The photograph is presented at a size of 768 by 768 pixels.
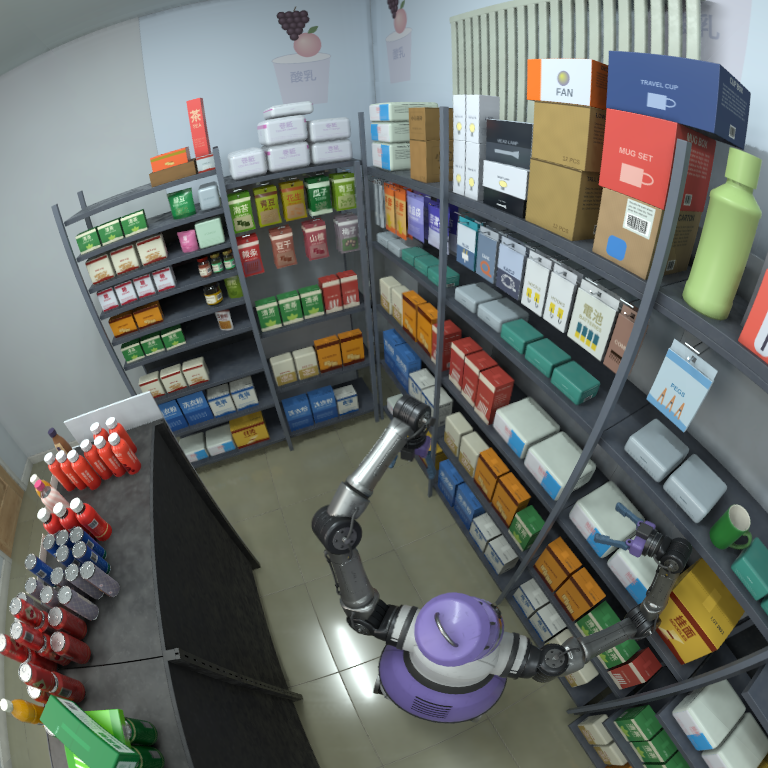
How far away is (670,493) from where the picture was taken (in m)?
0.779

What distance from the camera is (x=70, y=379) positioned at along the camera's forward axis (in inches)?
102.42

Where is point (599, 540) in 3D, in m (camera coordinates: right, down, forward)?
(0.539, 0.392, 0.803)

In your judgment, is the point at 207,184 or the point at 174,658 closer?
the point at 174,658

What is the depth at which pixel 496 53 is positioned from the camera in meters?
1.136

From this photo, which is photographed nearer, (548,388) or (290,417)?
(548,388)

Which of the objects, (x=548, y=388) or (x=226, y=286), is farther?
(x=226, y=286)

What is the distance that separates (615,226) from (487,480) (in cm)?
134.8

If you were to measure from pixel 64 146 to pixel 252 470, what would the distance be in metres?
2.841

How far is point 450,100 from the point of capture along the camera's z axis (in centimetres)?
165.5

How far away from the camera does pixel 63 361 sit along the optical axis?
2487 mm

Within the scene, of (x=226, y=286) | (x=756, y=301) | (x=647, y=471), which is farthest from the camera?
(x=226, y=286)

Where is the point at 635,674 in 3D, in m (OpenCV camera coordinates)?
(0.950, 1.097, 0.932)

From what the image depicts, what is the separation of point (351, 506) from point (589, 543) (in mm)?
912

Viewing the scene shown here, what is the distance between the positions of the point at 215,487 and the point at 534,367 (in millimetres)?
2457

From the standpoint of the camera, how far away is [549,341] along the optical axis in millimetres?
1229

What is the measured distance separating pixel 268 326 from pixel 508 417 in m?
1.544

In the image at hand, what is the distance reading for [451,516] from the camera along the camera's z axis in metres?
2.437

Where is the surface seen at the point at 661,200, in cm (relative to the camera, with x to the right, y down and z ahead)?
(57.6, -38.1, 58.7)

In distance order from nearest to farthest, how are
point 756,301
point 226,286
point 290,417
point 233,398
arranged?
point 756,301 → point 226,286 → point 233,398 → point 290,417

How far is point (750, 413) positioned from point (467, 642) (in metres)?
0.953

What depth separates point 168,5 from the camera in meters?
1.312

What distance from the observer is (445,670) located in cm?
74.9
